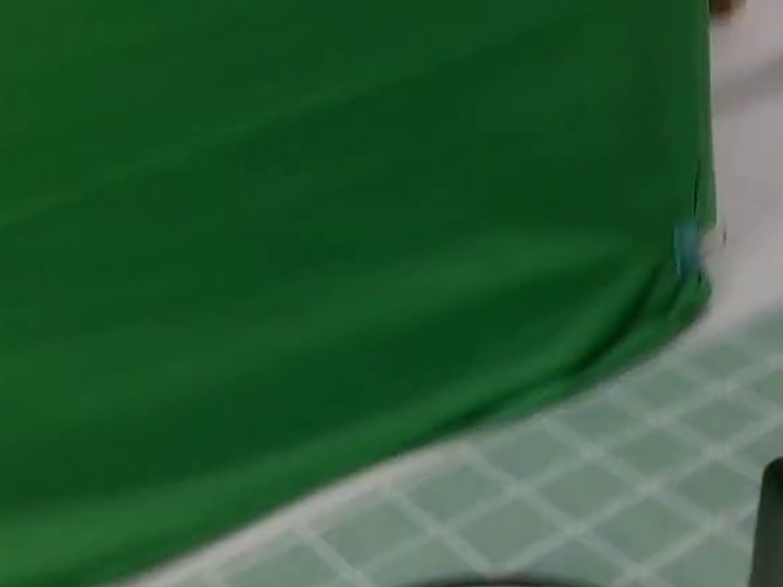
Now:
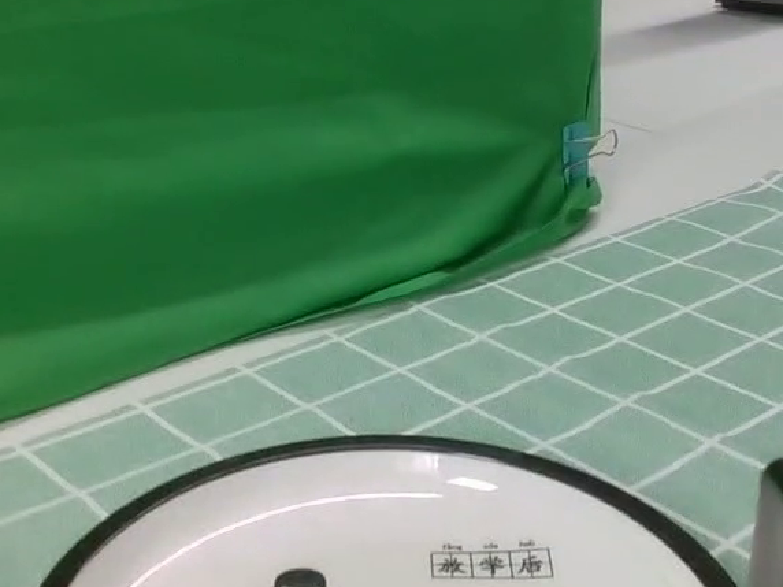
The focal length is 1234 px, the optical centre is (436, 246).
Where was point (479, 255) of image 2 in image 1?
[597, 358]
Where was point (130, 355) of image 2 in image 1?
[293, 483]
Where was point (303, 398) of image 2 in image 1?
[438, 520]
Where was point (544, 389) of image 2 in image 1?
[645, 505]
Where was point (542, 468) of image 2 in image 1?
out of view
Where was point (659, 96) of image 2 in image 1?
out of view
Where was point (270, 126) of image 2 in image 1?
[401, 277]
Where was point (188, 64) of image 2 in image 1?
[327, 241]
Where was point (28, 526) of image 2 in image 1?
out of view
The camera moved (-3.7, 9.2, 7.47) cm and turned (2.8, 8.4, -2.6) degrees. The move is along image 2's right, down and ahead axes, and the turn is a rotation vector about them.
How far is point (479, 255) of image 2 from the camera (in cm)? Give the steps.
Same point in image 1: (597, 358)
Lens distortion: small
Corrected for the turn = (597, 358) rotated by (-2.8, -8.4, 2.6) degrees = (409, 421)
Parallax in y = 421 − 255 = 166 px
Pixels from centre = 421 − 246 = 175 px
Depth = (focal length × move down − pixels from centre × move ahead) ÷ parallax = (1234 × 9.2 − 175 × 7.47) ÷ 166 = (11352.8 − 1307.25) ÷ 166 = 10045.55 ÷ 166 = 60.5 cm
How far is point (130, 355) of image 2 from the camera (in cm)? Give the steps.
Same point in image 1: (293, 483)
Lens distortion: small
Corrected for the turn = (293, 483) rotated by (-2.8, -8.4, 2.6) degrees = (90, 543)
Parallax in y = 543 − 355 = 188 px
Pixels from centre = 543 − 246 = 297 px
Depth = (focal length × move down − pixels from centre × move ahead) ÷ parallax = (1234 × 9.2 − 297 × 7.47) ÷ 188 = (11352.8 − 2218.59) ÷ 188 = 9134.21 ÷ 188 = 48.6 cm
